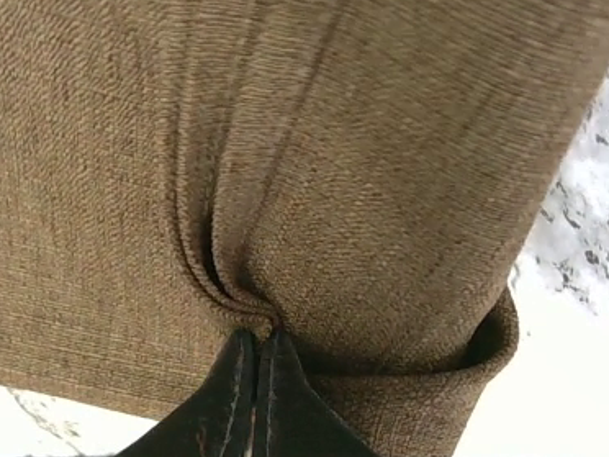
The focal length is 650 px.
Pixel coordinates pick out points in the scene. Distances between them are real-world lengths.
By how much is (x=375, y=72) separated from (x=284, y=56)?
1.6 cm

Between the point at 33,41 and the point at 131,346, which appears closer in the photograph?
the point at 33,41

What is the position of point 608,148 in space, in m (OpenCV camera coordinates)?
(0.054, -0.014, 0.116)

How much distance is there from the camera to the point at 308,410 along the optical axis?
9.7cm

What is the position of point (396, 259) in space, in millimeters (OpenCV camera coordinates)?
(17, 6, 121)

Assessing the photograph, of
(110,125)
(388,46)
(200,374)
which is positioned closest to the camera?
(388,46)

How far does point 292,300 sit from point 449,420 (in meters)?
0.04

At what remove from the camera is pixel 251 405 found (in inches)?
4.05

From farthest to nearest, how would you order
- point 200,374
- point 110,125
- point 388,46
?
point 200,374
point 110,125
point 388,46

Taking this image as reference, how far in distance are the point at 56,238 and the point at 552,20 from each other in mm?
108

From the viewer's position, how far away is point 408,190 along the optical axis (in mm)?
115

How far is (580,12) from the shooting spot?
92 mm

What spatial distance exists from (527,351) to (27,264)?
4.51 inches

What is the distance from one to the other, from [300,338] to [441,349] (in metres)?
0.03

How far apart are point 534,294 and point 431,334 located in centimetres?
2.4

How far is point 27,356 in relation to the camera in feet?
0.51

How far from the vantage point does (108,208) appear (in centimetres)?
13.5

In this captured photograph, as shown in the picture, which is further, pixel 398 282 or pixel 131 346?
pixel 131 346

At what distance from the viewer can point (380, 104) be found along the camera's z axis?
0.359 ft

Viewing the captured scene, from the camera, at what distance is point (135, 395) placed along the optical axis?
0.506ft

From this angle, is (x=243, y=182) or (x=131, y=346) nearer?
(x=243, y=182)

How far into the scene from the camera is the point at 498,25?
0.10 m

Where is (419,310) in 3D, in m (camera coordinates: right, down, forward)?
(0.022, 0.016, 0.125)
